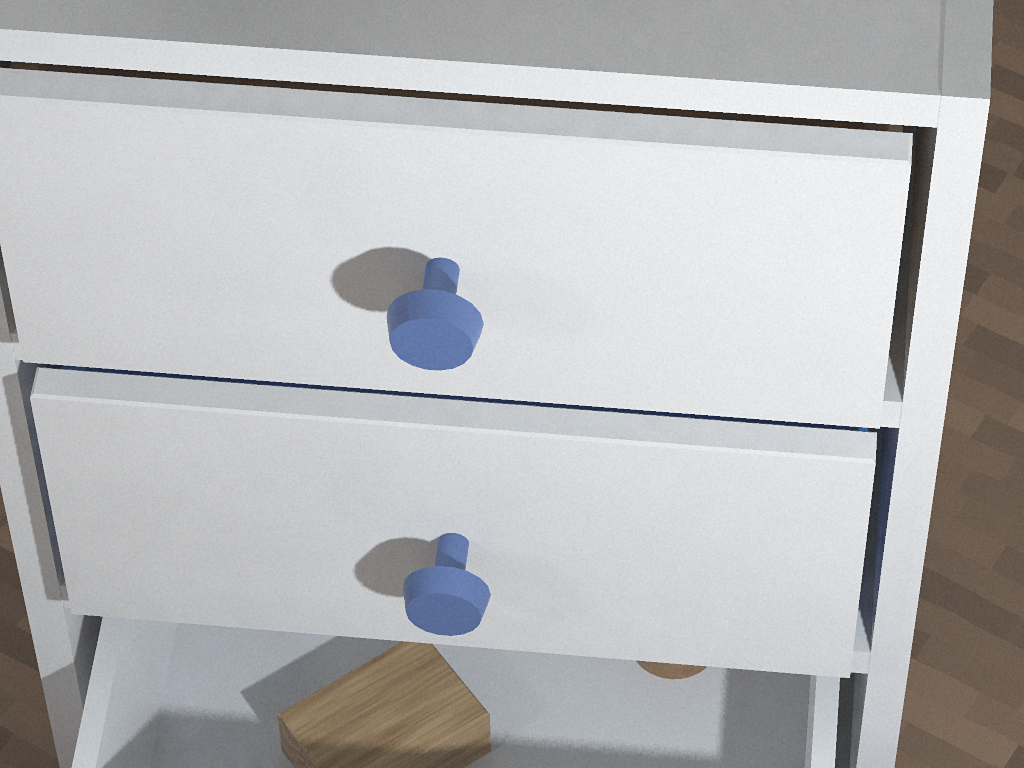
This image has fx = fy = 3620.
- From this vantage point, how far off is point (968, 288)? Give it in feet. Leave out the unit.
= 4.9
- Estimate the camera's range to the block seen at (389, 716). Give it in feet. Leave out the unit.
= 4.3
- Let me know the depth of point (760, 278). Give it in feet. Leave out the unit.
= 3.4
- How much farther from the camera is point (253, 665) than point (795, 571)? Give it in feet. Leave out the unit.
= 0.7
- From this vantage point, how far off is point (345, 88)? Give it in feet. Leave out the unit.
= 3.8
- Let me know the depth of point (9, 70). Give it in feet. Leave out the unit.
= 3.3
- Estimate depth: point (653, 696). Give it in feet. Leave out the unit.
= 4.4
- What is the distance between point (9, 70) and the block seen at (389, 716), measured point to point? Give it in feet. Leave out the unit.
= 1.3
